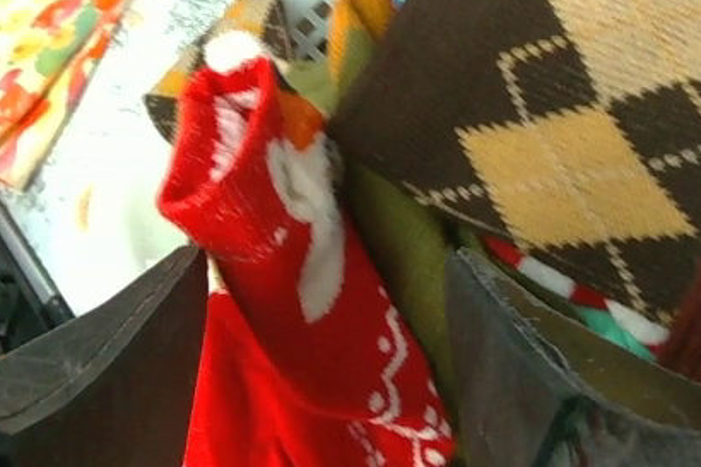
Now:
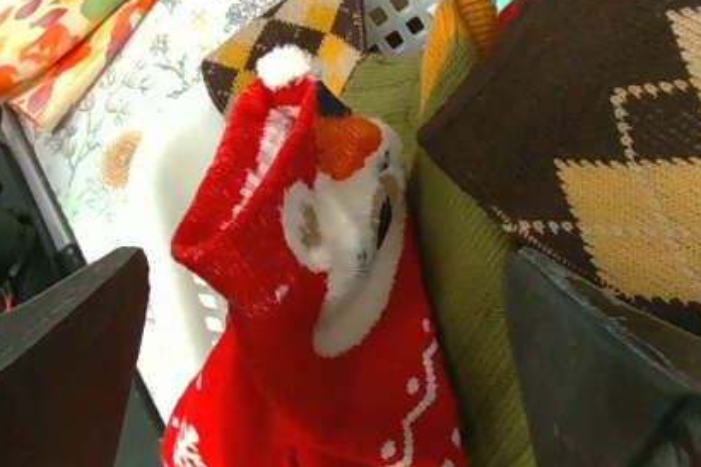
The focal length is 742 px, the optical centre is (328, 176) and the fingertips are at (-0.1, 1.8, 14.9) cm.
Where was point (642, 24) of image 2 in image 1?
out of view
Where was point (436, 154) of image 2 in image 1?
[345, 143]
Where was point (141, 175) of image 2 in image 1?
[111, 218]
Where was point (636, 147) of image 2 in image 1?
[528, 106]
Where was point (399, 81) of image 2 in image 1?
[318, 83]
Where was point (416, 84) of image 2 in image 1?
[329, 83]
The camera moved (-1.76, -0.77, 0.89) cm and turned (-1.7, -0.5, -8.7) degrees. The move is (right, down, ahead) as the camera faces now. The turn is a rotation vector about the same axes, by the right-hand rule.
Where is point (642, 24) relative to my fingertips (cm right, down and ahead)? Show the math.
Same point in image 1: out of view, so can't triangulate
Estimated depth: about 16.4 cm
Right of the camera = (x - centre x) * depth / focal length = (642 - 328) * 16.4 / 742 = 6.9 cm
Down from the camera = (y - centre y) * depth / focal length = (24 - 176) * 16.4 / 742 = -3.4 cm
From the fingertips = (right, down, depth) - fingertips = (6.9, -3.4, 16.4) - (-0.1, 1.8, 14.9) = (7.0, -5.2, 1.5) cm
Is that point where the fingertips would close? no
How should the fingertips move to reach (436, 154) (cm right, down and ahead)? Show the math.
Same point in image 1: (345, 143)
Lens distortion: small
Corrected for the turn = (345, 143) rotated by (1.7, 0.5, 8.7) degrees = (358, 124)
Disparity in x = 358 - 436 = -78 px
Pixels from centre = 358 - 328 = 30 px
Depth = (focal length * move right - pixels from centre * move ahead) / disparity = (742 * (-1.76) - 30 * 0.89) / (-78) = (-1305.92 - 26.7) / (-78) = -1332.62 / (-78) = 17.1 cm
Right of the camera = (x - centre x) * depth / focal length = (436 - 328) * 17.1 / 742 = 2.5 cm
Down from the camera = (y - centre y) * depth / focal length = (154 - 176) * 17.1 / 742 = -0.5 cm
From the fingertips = (right, down, depth) - fingertips = (2.5, -0.5, 17.1) - (-0.1, 1.8, 14.9) = (2.6, -2.3, 2.2) cm
Is that point where the fingertips would close? no
